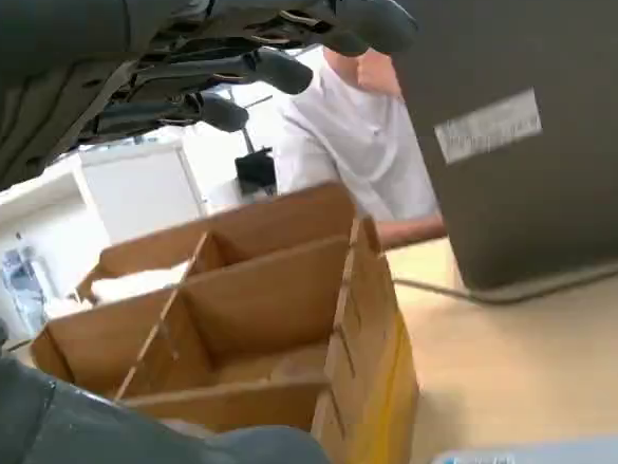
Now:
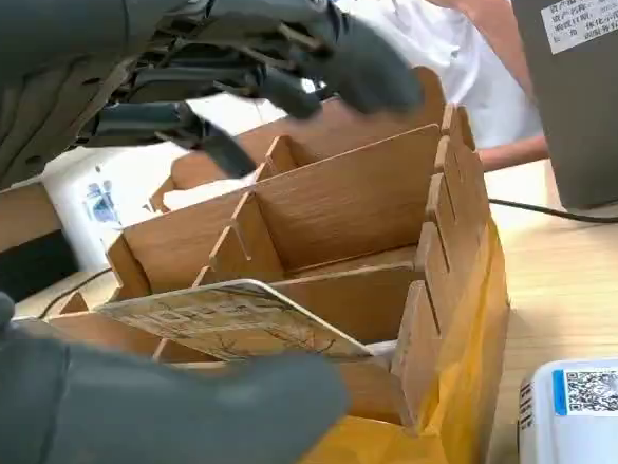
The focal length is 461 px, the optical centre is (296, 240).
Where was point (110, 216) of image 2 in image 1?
[29, 284]
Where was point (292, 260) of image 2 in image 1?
[219, 352]
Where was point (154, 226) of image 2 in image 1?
[81, 321]
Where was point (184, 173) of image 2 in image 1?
[113, 262]
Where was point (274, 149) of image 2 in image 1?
[202, 245]
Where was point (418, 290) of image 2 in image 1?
[325, 402]
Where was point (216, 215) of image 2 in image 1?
[144, 312]
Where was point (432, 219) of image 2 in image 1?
[339, 332]
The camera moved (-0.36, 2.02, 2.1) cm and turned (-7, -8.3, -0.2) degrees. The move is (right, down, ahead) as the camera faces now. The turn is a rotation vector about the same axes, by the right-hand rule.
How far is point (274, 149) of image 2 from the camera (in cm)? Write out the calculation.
In image 1: (202, 245)
Lens distortion: small
Without the rotation = (202, 245) rotated by (7, 8.3, 0.2) degrees = (270, 189)
Disparity in y = 189 - 149 = 40 px
Pixels from centre = 189 - 240 = -51 px
Depth = (focal length · move down - pixels from centre · move ahead) / disparity = (461 · 2.02 - (-51) · 2.1) / 40 = (931.22 - (-107.1)) / 40 = 1038.32 / 40 = 26.0 cm
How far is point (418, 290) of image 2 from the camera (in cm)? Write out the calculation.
In image 1: (325, 402)
Lens distortion: small
Without the rotation = (325, 402) rotated by (7, 8.3, 0.2) degrees = (391, 344)
Disparity in y = 344 - 290 = 54 px
Pixels from centre = 344 - 240 = 104 px
Depth = (focal length · move down - pixels from centre · move ahead) / disparity = (461 · 2.02 - 104 · 2.1) / 54 = (931.22 - 218.4) / 54 = 712.82 / 54 = 13.2 cm
